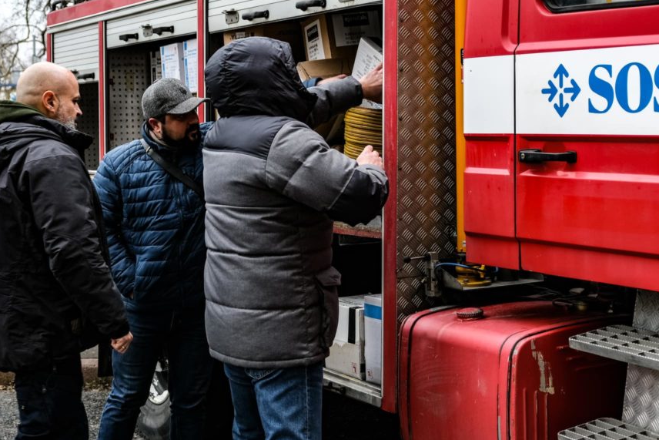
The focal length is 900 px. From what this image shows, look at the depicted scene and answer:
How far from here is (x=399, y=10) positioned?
3069 mm

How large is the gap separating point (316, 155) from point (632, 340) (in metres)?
1.05

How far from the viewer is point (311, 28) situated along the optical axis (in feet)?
12.4

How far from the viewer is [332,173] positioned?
2597 millimetres

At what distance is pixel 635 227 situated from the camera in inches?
98.6

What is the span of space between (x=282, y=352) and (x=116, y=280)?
1.09 meters

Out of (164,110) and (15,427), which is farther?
(15,427)

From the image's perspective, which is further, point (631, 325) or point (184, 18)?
point (184, 18)

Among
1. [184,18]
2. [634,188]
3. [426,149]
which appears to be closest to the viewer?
[634,188]

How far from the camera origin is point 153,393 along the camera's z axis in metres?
4.47

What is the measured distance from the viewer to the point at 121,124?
516 centimetres

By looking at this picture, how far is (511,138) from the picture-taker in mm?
2792

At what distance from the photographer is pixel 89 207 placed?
291 centimetres

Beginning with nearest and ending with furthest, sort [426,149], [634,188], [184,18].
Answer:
[634,188] → [426,149] → [184,18]

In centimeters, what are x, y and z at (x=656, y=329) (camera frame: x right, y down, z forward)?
(96, 32, 264)

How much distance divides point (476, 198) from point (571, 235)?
0.38 m

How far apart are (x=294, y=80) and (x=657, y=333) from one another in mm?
1321

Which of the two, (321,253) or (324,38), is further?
(324,38)

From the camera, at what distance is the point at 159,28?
450 centimetres

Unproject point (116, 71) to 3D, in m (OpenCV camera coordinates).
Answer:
(-1.21, -0.85, 5.12)

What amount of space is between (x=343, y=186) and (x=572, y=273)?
74 cm

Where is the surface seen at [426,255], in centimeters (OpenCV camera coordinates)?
(34, 13, 319)

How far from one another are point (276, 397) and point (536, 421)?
0.78 m
